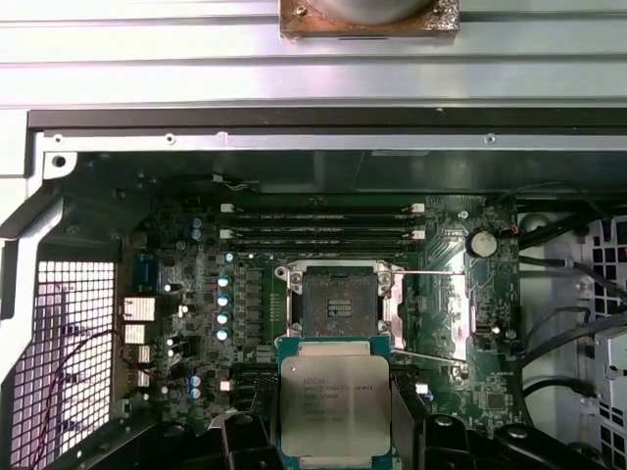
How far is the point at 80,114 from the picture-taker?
168 mm

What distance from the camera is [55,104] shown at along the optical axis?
0.34m

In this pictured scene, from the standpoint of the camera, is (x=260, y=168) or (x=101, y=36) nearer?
(x=260, y=168)

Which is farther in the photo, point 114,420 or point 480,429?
point 480,429

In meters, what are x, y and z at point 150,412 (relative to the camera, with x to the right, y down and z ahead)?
(-0.126, 0.136, 0.302)

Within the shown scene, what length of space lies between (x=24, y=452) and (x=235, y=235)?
6.99 inches

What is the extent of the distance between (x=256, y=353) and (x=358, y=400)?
17.1cm

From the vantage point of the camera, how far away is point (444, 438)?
0.10 m

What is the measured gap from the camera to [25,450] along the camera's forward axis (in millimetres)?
191

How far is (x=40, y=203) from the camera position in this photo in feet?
0.58

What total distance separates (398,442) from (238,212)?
8.46 inches

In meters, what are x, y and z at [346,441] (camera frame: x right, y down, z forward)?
(0.014, 0.078, 0.150)

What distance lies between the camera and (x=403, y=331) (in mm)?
306

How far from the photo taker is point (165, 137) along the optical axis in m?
0.17

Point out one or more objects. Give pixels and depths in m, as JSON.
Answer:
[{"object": "board", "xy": [244, 332], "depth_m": 0.308}, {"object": "cpu", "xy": [335, 400], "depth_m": 0.151}]

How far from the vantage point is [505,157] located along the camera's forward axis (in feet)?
0.70

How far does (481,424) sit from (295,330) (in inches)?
6.39

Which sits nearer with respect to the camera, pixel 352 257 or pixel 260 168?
pixel 260 168
